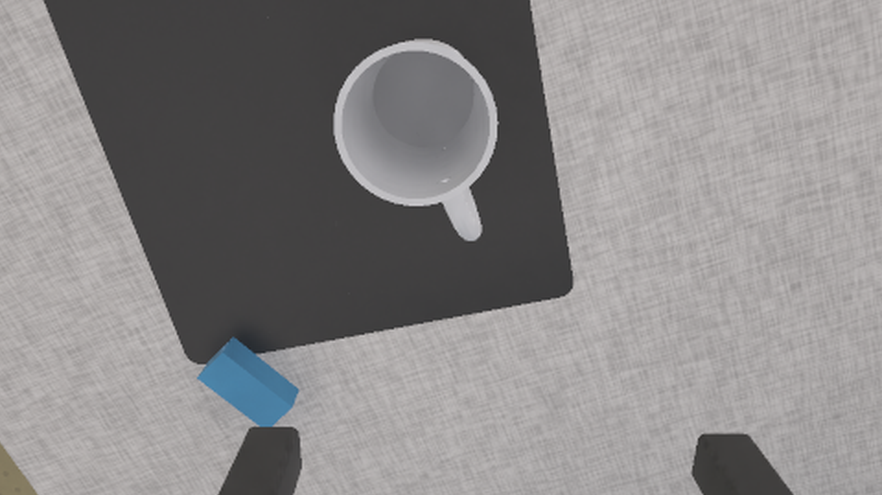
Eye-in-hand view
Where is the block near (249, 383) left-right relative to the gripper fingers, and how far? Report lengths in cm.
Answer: left by 13.5 cm
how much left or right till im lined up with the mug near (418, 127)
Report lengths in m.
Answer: left by 0.022 m
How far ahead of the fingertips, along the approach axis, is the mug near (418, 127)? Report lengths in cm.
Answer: 25.4 cm
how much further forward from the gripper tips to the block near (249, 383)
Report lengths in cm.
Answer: 23.5 cm
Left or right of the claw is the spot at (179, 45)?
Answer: left
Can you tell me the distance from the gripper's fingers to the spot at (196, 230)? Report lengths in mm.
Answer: 311 mm
